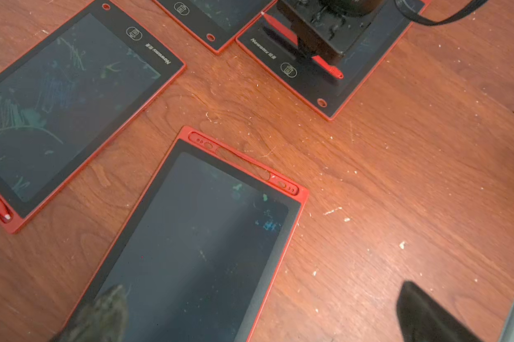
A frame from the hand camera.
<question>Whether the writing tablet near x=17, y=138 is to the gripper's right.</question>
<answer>no</answer>
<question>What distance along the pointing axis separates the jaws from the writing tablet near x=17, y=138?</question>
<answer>0.178 m</answer>
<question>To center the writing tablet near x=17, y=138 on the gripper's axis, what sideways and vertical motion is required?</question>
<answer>left 0.244 m and down 0.038 m</answer>
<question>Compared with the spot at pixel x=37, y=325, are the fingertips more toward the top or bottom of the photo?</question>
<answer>top</answer>
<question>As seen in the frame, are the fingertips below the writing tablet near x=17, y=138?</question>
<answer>yes</answer>
